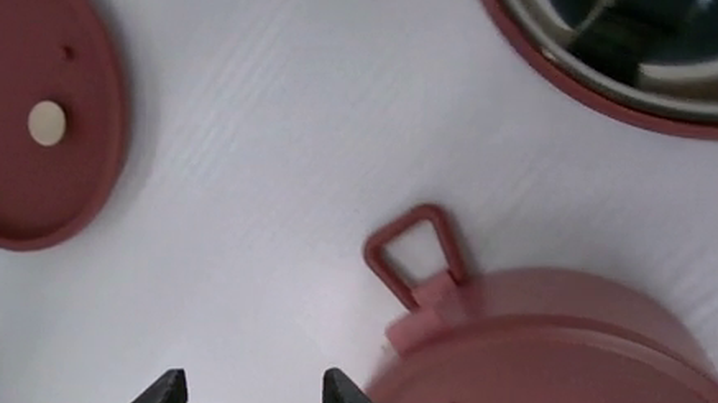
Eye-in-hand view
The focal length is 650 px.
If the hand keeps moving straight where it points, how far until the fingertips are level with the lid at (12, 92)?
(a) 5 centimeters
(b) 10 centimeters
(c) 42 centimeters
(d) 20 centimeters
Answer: (d)
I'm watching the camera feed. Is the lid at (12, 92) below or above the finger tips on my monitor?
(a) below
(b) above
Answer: (b)
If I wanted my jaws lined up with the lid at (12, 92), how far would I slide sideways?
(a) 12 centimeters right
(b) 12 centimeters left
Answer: (b)
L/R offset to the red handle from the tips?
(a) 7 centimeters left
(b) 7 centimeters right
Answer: (b)
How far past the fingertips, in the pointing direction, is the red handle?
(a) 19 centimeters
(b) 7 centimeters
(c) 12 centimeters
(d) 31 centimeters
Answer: (c)
